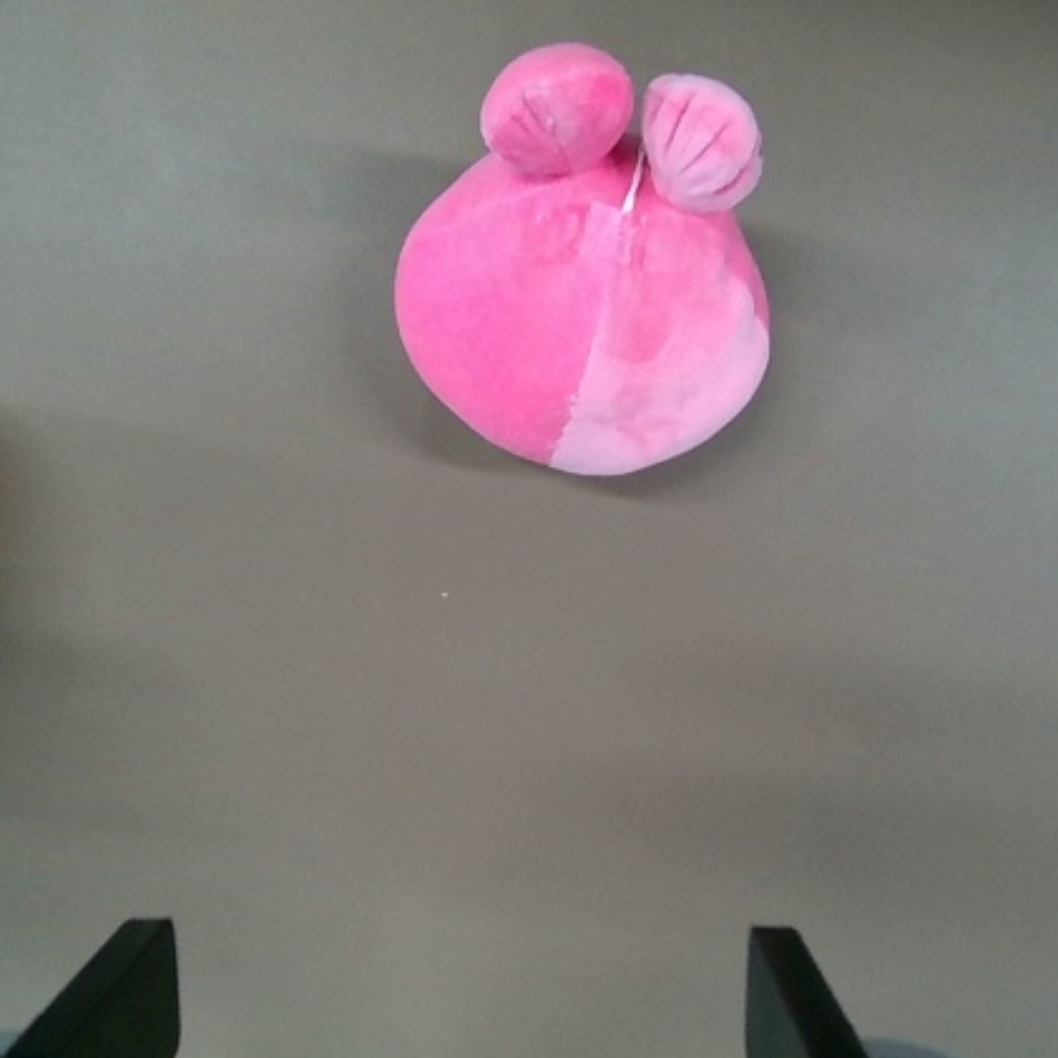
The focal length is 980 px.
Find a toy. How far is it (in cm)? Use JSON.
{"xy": [586, 315], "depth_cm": 41.8}
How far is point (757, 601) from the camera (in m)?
0.591
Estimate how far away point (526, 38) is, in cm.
52.2
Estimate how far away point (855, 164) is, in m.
0.536
